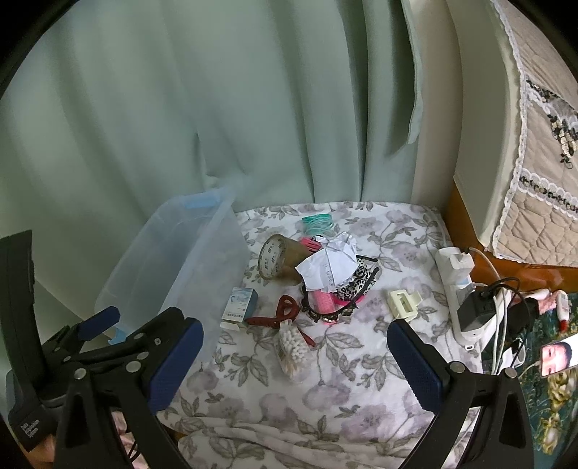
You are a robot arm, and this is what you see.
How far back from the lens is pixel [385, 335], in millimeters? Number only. 308
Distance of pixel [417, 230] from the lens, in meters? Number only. 0.429
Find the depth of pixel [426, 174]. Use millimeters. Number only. 412
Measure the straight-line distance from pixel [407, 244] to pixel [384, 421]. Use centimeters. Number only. 33.1
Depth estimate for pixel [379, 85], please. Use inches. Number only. 10.5
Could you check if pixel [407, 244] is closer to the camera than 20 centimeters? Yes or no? no
